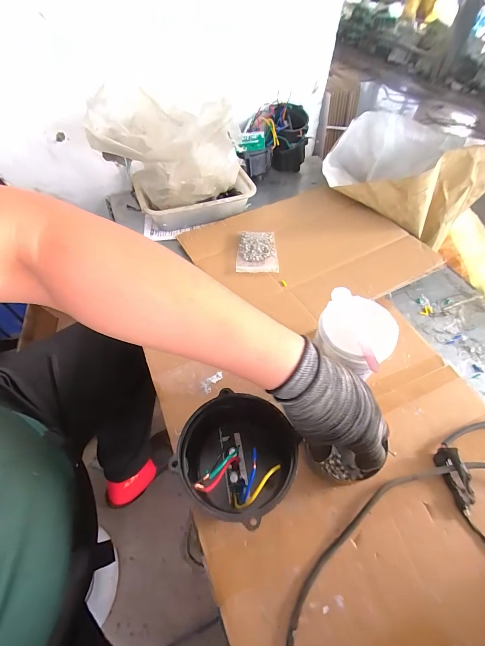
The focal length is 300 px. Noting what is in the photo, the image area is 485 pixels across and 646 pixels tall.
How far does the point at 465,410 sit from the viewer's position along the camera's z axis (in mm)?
428

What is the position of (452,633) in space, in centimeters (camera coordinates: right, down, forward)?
(20.7, 30.6, 29.5)

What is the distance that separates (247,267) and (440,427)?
1.310ft

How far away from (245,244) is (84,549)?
53.3 centimetres

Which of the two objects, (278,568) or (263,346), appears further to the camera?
(278,568)

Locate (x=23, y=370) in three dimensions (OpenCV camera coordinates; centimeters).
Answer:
(-35.7, 7.7, 48.9)

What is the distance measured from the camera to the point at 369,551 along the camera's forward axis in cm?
33.3

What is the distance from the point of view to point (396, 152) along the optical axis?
2.480ft

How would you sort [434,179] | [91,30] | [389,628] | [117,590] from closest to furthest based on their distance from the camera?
[389,628] < [91,30] < [434,179] < [117,590]

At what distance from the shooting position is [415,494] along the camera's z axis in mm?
366

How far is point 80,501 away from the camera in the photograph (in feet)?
1.27

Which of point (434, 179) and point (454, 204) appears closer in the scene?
point (434, 179)

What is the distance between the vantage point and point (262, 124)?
2.489 feet

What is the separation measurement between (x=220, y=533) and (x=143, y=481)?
529 mm

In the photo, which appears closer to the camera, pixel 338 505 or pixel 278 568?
pixel 278 568

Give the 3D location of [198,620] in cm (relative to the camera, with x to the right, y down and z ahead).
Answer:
(-10.1, 67.8, 68.4)

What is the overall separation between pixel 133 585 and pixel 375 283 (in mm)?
899

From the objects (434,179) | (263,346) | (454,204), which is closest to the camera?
(263,346)

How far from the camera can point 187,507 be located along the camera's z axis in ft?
2.77

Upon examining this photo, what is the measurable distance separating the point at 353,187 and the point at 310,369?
1.771 ft

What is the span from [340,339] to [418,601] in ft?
0.92

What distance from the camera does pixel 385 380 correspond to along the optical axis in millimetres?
454

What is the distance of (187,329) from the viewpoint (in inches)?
9.99
